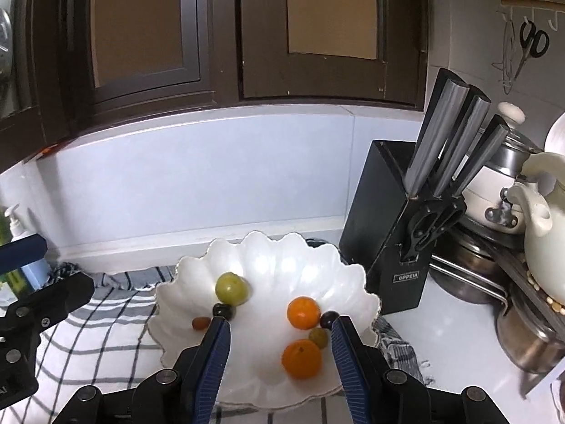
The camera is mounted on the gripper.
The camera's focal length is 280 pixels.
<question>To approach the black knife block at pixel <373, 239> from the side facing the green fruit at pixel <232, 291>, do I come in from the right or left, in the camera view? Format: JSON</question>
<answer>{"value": "left"}</answer>
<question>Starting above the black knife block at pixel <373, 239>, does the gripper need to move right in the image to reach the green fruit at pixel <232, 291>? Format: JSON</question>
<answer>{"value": "no"}</answer>
